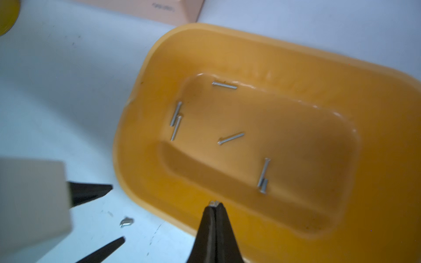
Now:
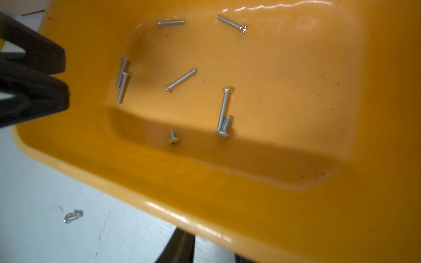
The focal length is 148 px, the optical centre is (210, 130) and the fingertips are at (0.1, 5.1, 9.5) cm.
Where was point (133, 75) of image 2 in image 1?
[185, 118]
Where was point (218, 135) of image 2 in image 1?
[258, 191]
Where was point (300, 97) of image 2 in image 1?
[315, 176]
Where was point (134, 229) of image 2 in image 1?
[182, 241]
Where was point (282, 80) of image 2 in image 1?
[304, 160]
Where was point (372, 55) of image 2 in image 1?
[362, 166]
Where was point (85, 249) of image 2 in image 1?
[136, 249]
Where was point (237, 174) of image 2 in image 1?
[268, 219]
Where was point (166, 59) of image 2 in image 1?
[217, 114]
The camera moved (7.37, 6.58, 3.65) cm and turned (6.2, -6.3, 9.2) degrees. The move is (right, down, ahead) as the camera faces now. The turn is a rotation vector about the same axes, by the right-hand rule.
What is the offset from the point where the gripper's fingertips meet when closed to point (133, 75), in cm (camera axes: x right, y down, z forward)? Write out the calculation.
Same point in image 1: (185, 118)
Lens distortion: small
Corrected for the turn = (185, 118) rotated by (-6.2, 6.3, -9.2) degrees = (201, 137)
Disparity in x = 201 - 133 = 68 px
Pixels from centre = 201 - 210 = -9 px
Depth = (focal length * move right - pixels from centre * move ahead) / disparity = (148 * 7.37 - (-9) * 3.65) / 68 = (1090.76 - (-32.85)) / 68 = 1123.61 / 68 = 16.5 cm
Right of the camera ≈ -8.6 cm
Down from the camera ≈ -5.8 cm
From the fingertips = (right, down, depth) - fingertips = (-8.6, -5.8, 16.5) - (0.1, 5.1, 9.5) = (-8.7, -10.9, 7.0) cm
Between the fingers? no
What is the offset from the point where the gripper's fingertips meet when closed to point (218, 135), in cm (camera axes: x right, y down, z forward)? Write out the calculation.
Same point in image 1: (258, 191)
Lens distortion: small
Corrected for the turn = (258, 191) rotated by (-6.2, 6.3, -9.2) degrees = (291, 203)
Disparity in x = 291 - 218 = 73 px
Pixels from centre = 291 - 210 = 81 px
Depth = (focal length * move right - pixels from centre * move ahead) / disparity = (148 * 7.37 - 81 * 3.65) / 73 = (1090.76 - 295.65) / 73 = 795.11 / 73 = 10.9 cm
Right of the camera = (x - centre x) * depth / focal length = (218 - 210) * 10.9 / 148 = 0.6 cm
Down from the camera = (y - centre y) * depth / focal length = (135 - 130) * 10.9 / 148 = 0.4 cm
From the fingertips = (right, down, depth) - fingertips = (0.6, 0.4, 10.9) - (0.1, 5.1, 9.5) = (0.5, -4.7, 1.4) cm
Between the fingers? no
